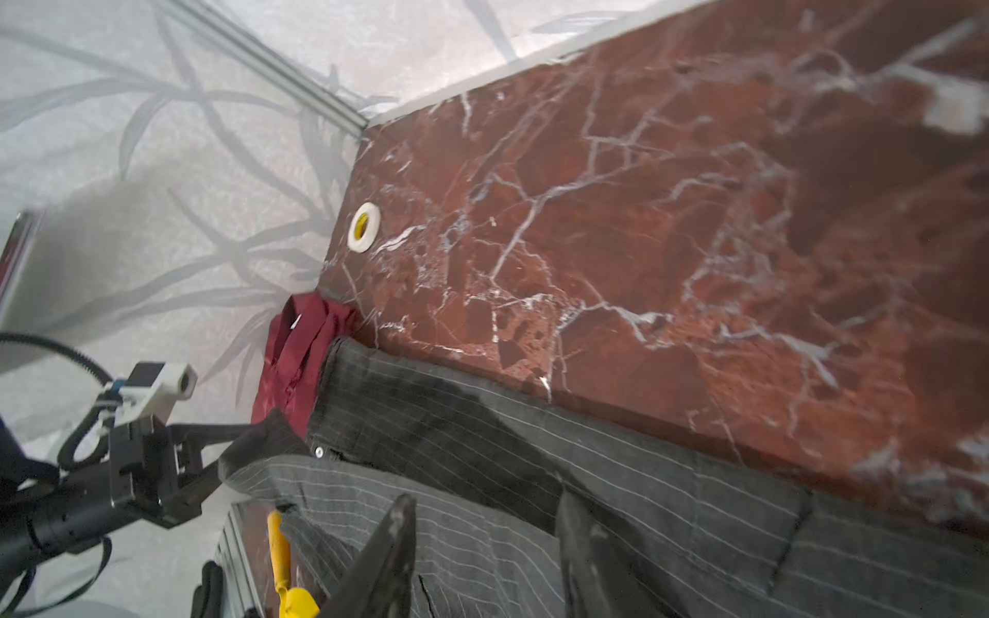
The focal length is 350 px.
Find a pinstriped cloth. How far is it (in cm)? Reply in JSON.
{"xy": [736, 544], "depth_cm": 15.8}
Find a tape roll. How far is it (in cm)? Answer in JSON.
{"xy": [365, 222], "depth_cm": 54.0}
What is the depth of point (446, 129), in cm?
44.3
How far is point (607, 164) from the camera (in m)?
0.273
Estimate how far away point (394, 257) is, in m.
0.461
